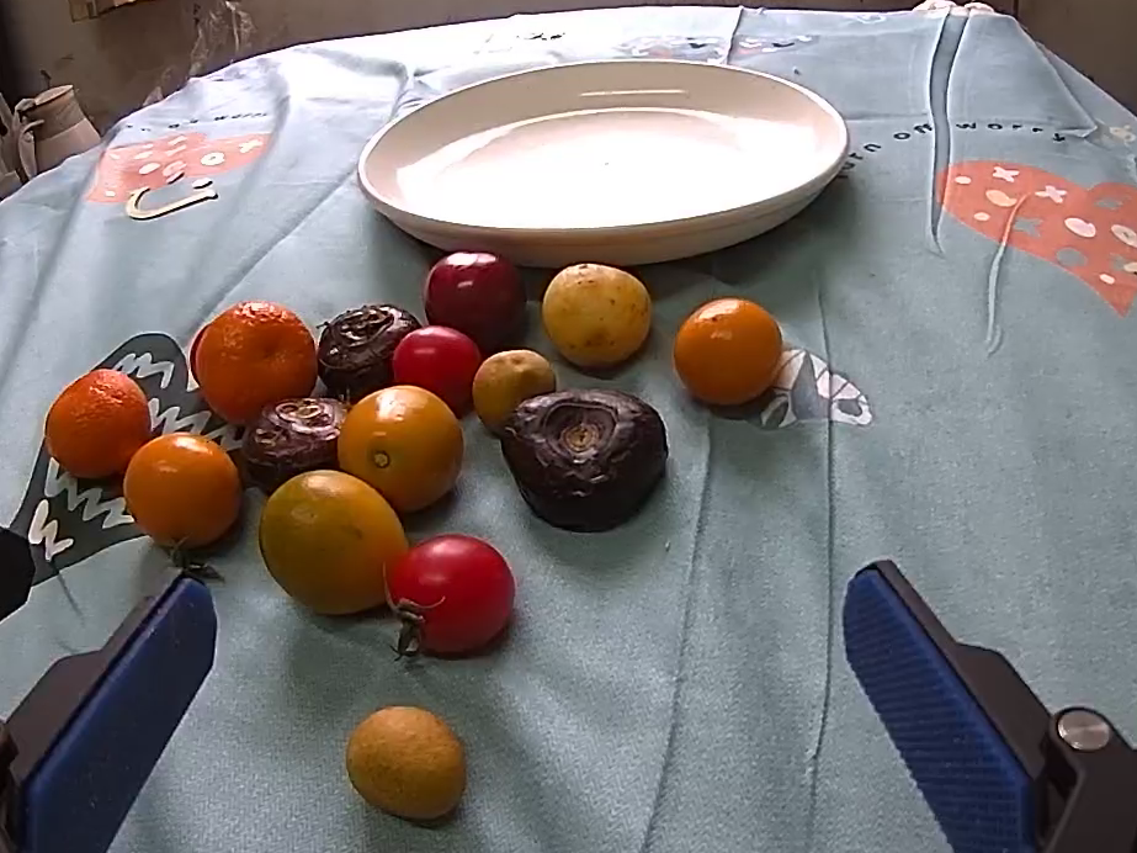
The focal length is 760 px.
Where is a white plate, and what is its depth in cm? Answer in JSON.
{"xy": [635, 160], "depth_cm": 41.2}
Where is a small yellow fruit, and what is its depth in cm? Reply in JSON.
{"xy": [511, 377], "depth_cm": 24.8}
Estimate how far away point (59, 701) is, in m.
0.070
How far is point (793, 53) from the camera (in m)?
0.511
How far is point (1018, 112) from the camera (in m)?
0.398
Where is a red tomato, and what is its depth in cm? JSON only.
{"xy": [450, 588], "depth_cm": 17.7}
